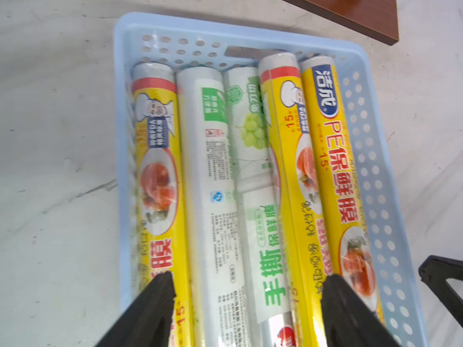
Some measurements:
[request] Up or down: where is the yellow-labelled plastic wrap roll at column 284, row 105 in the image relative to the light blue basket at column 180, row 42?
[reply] Down.
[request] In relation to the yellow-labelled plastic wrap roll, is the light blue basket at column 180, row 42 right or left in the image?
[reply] Left.
